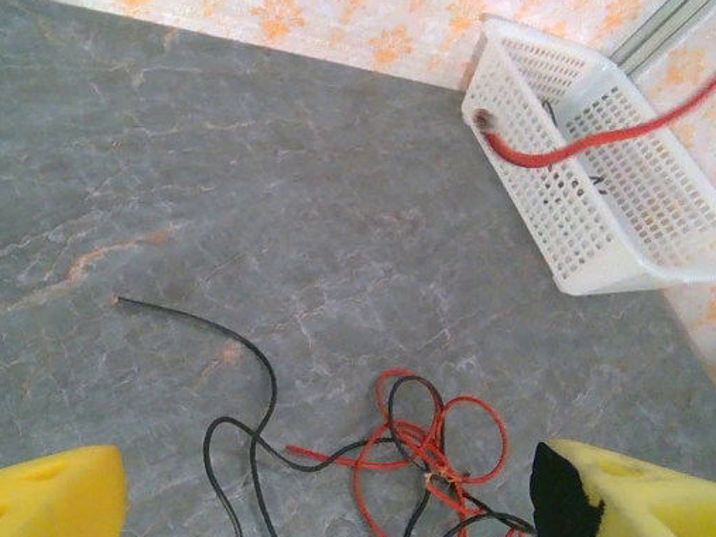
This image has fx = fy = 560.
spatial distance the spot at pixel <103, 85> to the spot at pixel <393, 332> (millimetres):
312
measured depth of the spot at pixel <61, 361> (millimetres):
311
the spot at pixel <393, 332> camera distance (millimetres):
452
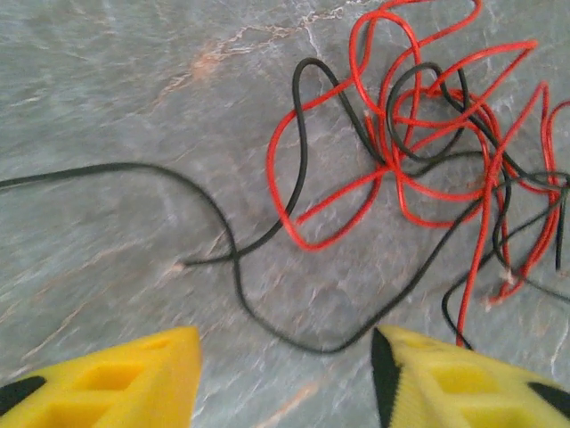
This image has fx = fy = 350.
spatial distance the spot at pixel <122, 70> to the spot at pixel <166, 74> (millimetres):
18
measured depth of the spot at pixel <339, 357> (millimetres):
186
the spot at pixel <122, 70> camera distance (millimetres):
149
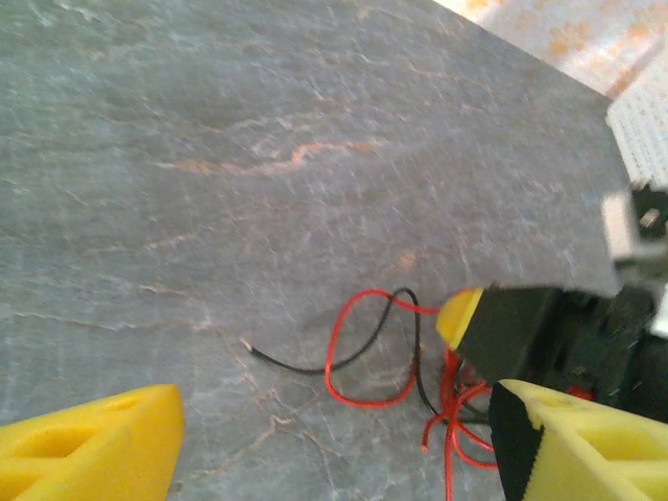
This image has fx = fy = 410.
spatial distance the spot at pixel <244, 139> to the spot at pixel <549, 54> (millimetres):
477
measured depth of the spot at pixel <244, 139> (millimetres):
286
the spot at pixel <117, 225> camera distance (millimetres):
227
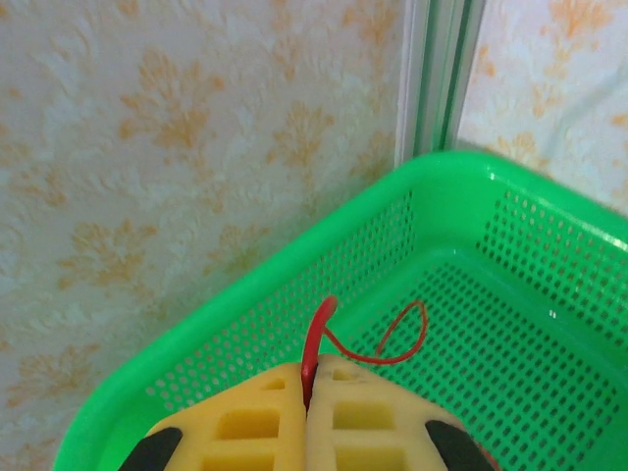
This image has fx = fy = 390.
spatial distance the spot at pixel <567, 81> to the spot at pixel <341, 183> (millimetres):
168
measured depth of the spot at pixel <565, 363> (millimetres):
293
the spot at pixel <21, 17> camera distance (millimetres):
136
